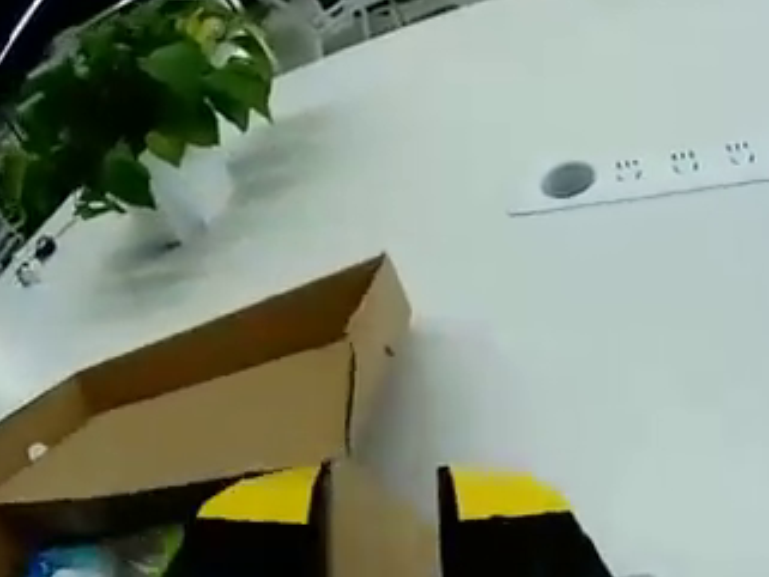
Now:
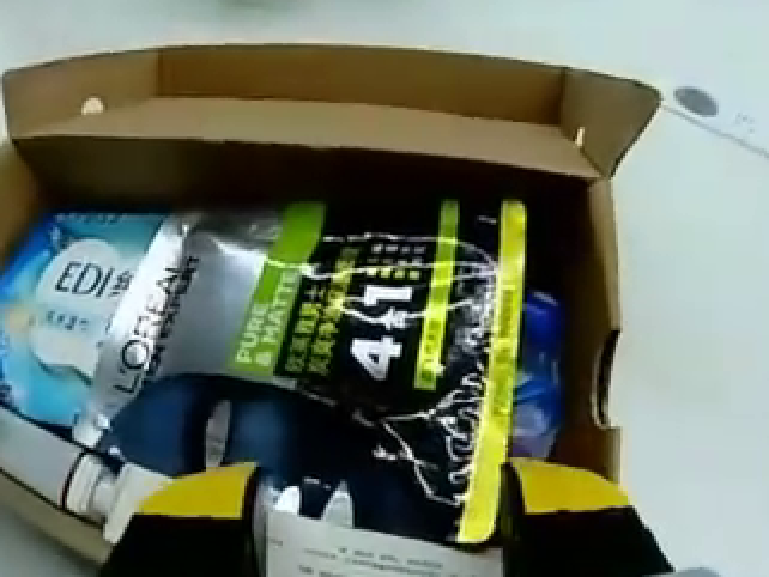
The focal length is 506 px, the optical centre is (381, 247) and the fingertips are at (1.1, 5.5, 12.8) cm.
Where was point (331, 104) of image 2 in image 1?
[195, 386]
